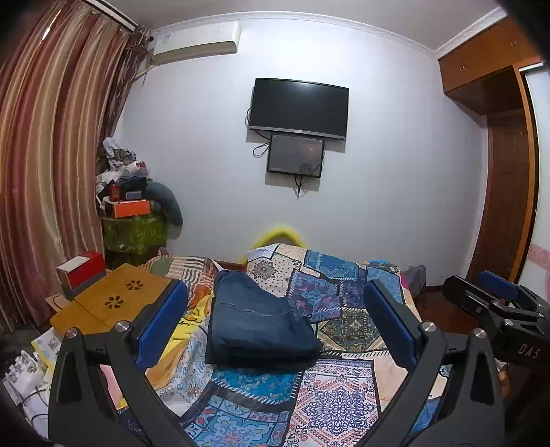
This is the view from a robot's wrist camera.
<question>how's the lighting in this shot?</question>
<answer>fairly bright indoor light</answer>
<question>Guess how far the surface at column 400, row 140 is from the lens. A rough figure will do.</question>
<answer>1.4 meters, roughly.</answer>
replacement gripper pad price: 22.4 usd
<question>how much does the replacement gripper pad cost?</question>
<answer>the replacement gripper pad costs 22.4 usd.</answer>
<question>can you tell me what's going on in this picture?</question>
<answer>a robot gripper with black and blue fingers is reaching over a bed with a colorful patchwork cover and some folded dark blue clothing, in a room with striped curtains and screens on a white wall.</answer>
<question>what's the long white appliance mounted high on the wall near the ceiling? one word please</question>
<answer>airconditioner</answer>
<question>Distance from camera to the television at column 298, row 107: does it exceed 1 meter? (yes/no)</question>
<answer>Yes.</answer>
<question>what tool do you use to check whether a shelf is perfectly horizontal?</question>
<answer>a spirit level</answer>
